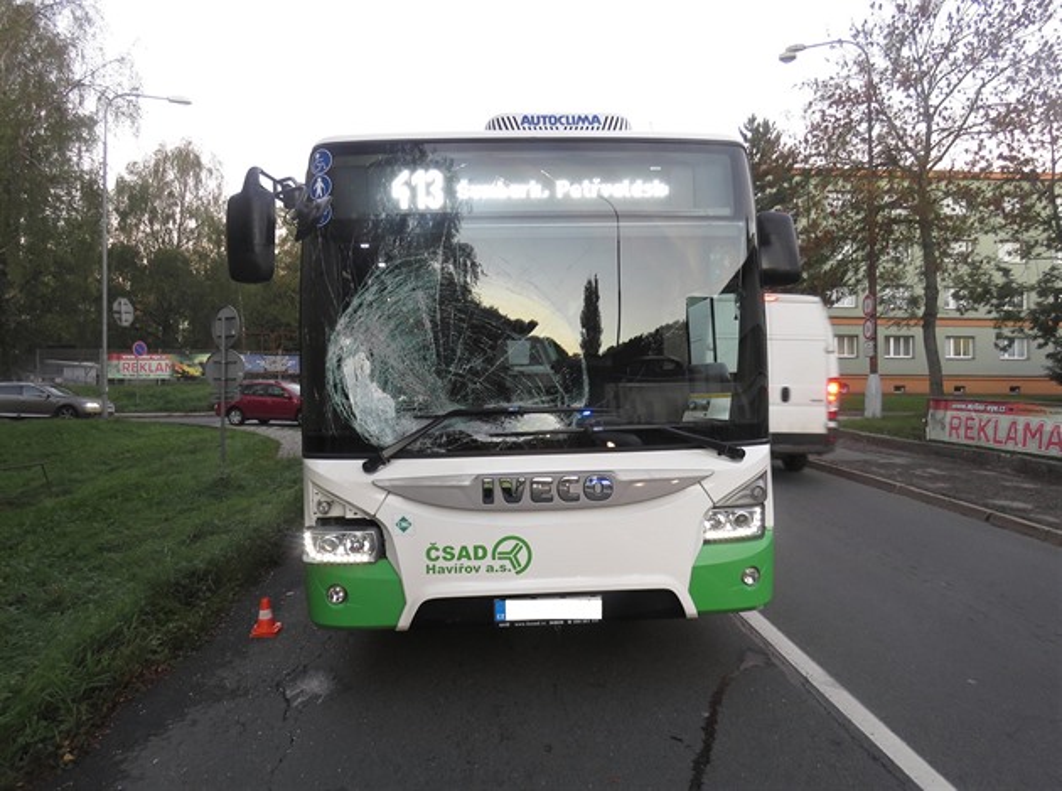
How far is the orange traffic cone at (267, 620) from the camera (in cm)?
483.2
